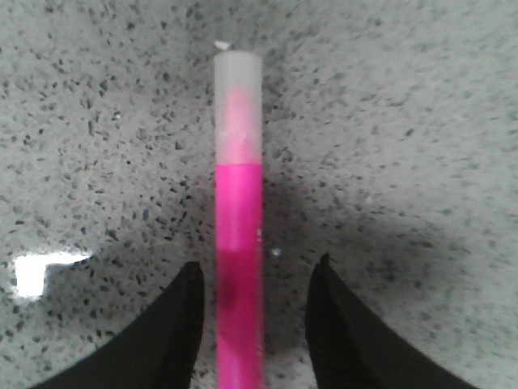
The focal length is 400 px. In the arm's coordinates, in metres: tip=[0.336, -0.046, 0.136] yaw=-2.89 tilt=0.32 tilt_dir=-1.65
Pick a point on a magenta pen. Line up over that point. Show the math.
Magenta pen: at (239, 244)
Going straight down, the gripper lands at: (257, 290)
Error right in the image ≈ -0.006 m
Error up in the image ≈ 0.013 m
Image right, in the arm's axes = (cos(yaw), sin(yaw)) = (cos(-2.89), sin(-2.89)) = (-0.969, -0.249)
Image up, in the arm's axes = (-sin(yaw), cos(yaw)) = (0.249, -0.969)
Move = error right * image right + error up * image up = -0.006 * (-0.969, -0.249) + 0.013 * (0.249, -0.969) = (0.009, -0.011) m
New position = tip + move = (0.336, -0.046) + (0.009, -0.011) = (0.345, -0.057) m
Length of the move = sqrt(0.009^2 + (-0.011)^2) = 0.014 m
Lined up before the move (within 0.02 m)? 0.014 < 0.02, so yes
